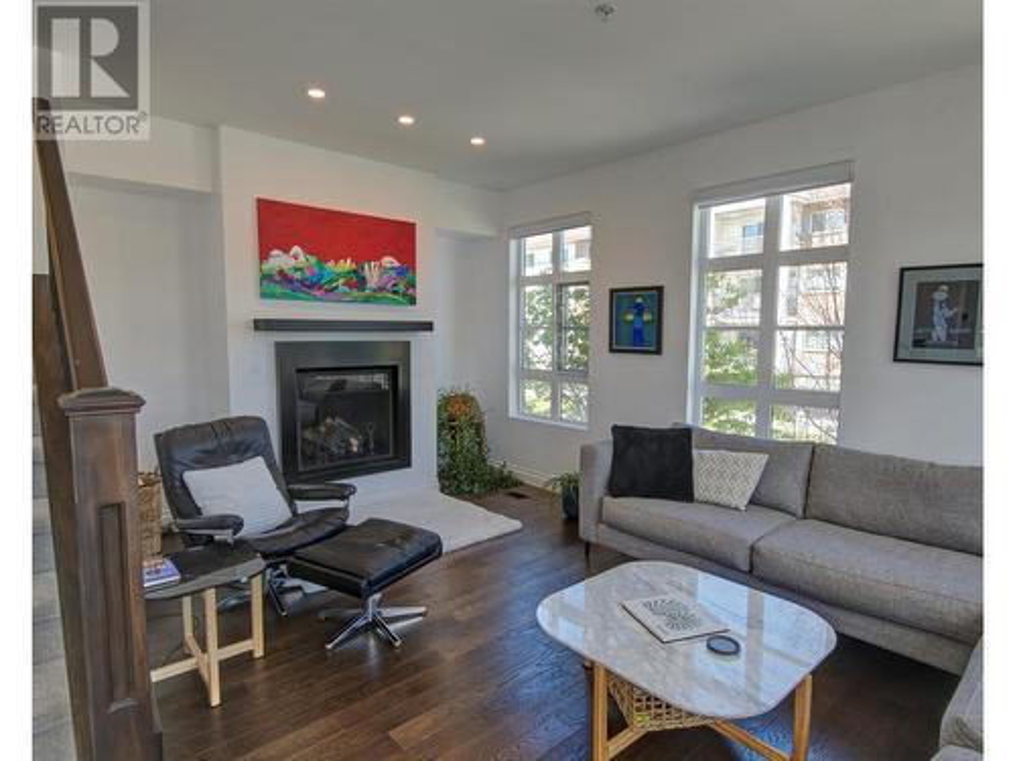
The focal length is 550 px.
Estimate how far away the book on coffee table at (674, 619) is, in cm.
202.3
